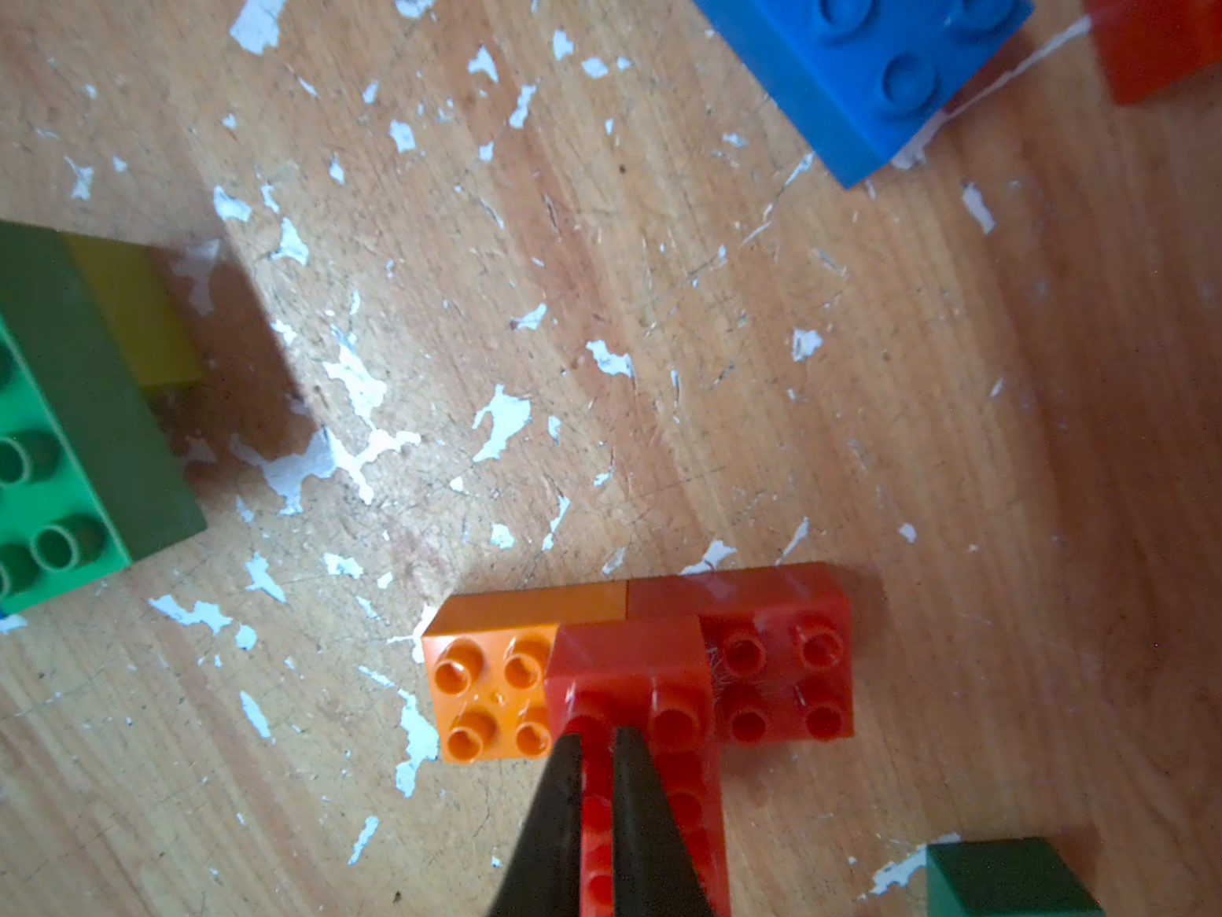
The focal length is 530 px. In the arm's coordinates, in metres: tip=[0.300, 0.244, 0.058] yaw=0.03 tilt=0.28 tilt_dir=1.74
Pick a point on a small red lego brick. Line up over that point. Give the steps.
Small red lego brick: at (776, 614)
Going straight down, the gripper lands at: (605, 763)
Error right in the image: about 0.036 m
Error up in the image: about 0.016 m
Image right, in the arm's axes = (cos(yaw), sin(yaw)) = (cos(0.03), sin(0.03)) = (1.000, 0.030)
Image up, in the arm's axes = (-sin(yaw), cos(yaw)) = (-0.030, 1.000)
Move = error right * image right + error up * image up = 0.036 * (1.000, 0.030) + 0.016 * (-0.030, 1.000) = (0.036, 0.017) m
Goal = tip + move = (0.300, 0.244) + (0.036, 0.017) = (0.336, 0.261) m
Length of the move = sqrt(0.036^2 + 0.017^2) = 0.040 m
Lined up to begin with (within 0.02 m)? 0.040 >= 0.02, so no
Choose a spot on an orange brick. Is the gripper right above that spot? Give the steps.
Orange brick: at (487, 640)
Going straight down, the gripper lands at: (605, 763)
Error right in the image: about -0.028 m
Error up in the image: about 0.008 m
Image right, in the arm's axes = (cos(yaw), sin(yaw)) = (cos(0.03), sin(0.03)) = (1.000, 0.030)
Image up, in the arm's axes = (-sin(yaw), cos(yaw)) = (-0.030, 1.000)
Move = error right * image right + error up * image up = -0.028 * (1.000, 0.030) + 0.008 * (-0.030, 1.000) = (-0.028, 0.007) m
Goal = tip + move = (0.300, 0.244) + (-0.028, 0.007) = (0.272, 0.251) m
Length of the move = sqrt((-0.028)^2 + 0.007^2) = 0.029 m
Lined up (within 0.02 m)? 0.029 >= 0.02, so no
